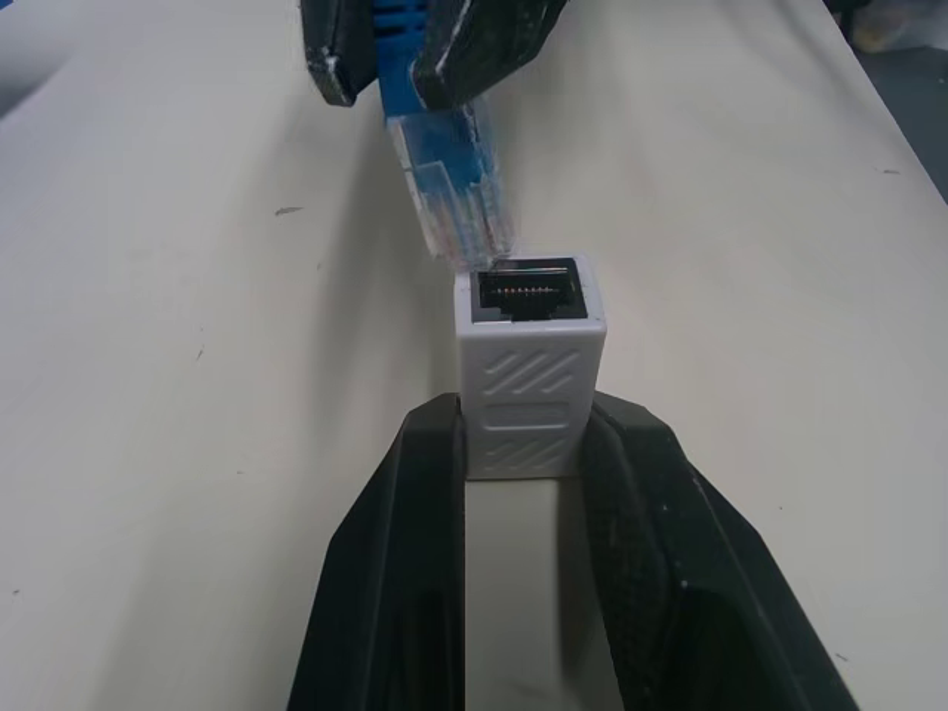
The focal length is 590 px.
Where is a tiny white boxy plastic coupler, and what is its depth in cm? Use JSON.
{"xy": [529, 365], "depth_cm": 8.1}
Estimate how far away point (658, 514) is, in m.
0.064
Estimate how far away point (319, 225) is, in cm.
14.4
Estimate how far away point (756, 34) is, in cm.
19.8
